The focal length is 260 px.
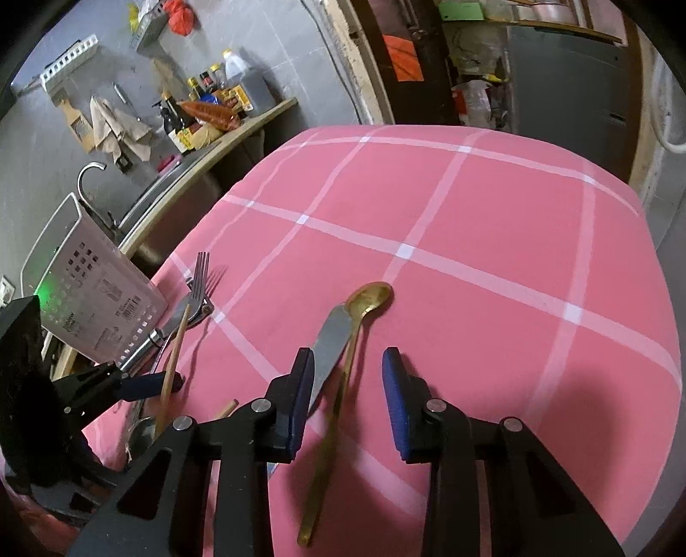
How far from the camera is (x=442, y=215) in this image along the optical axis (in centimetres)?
14.5

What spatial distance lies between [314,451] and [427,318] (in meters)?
0.08

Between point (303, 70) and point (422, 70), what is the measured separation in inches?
29.27

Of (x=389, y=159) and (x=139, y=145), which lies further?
(x=139, y=145)

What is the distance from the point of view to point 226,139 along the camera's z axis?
577 millimetres

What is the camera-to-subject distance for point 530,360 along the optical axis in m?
0.08

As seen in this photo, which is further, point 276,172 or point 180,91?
point 180,91

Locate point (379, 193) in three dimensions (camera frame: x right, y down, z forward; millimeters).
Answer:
(25, -68, 179)

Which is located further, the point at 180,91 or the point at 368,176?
the point at 180,91

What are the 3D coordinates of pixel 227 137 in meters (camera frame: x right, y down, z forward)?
(-0.324, -0.421, 0.589)

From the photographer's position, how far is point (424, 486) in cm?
7.2

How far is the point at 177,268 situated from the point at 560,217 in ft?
1.12

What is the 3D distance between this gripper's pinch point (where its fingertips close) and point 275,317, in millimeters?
55

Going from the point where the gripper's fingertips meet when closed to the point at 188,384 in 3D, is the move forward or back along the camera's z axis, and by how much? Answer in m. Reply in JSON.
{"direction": "forward", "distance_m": 0.023}

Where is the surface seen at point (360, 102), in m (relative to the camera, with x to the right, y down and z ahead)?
(0.040, -0.485, 0.560)

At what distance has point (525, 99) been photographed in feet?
1.74

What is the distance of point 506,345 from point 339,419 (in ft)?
0.25

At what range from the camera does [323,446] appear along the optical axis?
99 millimetres

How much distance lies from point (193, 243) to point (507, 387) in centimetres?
32.0

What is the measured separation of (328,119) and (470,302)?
73.6 cm

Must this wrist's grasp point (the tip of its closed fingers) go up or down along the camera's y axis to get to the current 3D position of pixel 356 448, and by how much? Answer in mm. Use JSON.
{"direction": "down", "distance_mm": 28}

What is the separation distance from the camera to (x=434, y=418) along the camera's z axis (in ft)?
0.23

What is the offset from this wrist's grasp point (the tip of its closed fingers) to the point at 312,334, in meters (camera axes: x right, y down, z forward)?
(-0.018, -0.013, 0.010)

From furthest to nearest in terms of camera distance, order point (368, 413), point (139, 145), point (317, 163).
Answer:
point (139, 145)
point (317, 163)
point (368, 413)

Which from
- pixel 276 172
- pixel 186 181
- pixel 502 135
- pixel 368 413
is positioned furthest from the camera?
pixel 186 181

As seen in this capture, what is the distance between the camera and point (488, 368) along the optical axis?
9.1 centimetres

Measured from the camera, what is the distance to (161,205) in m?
0.46
